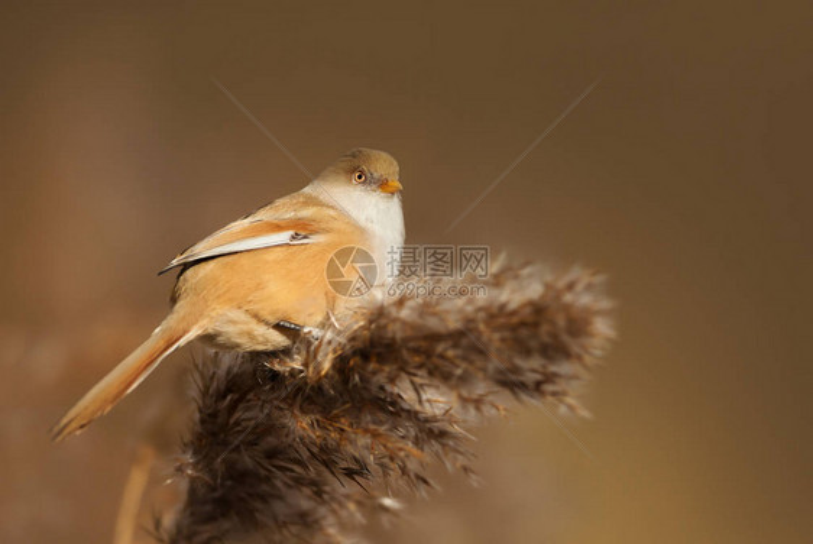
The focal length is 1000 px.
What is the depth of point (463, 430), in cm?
25.2
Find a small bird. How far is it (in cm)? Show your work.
Pixel: (265, 272)
Opposite edges: (51, 431), (398, 177)
Apparent span = √((398 − 51)² + (431 − 177)²) = 430 px
Real span ≈ 13.5 cm
Distance = focal length × real span / apparent span = 1000 × 13.5 / 430 = 31.4 cm
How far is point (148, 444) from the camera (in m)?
0.29
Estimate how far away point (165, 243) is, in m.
0.43
